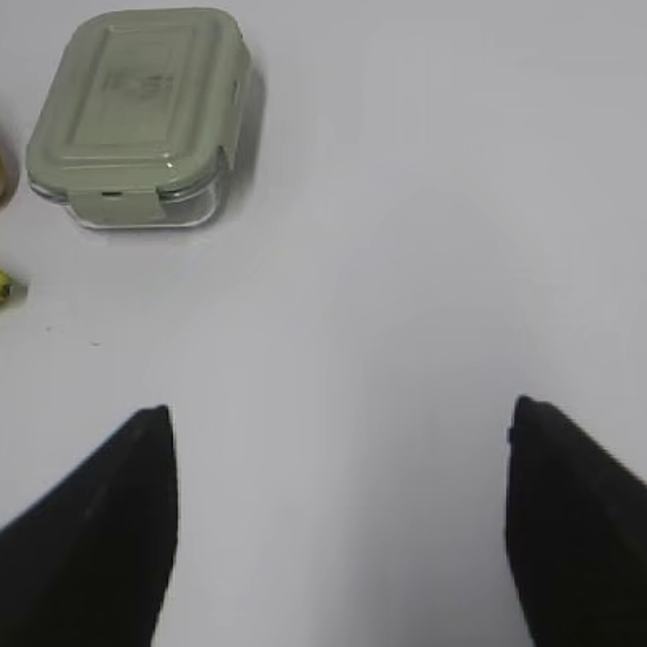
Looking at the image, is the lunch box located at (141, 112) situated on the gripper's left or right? left
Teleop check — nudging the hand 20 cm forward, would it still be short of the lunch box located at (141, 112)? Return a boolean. true
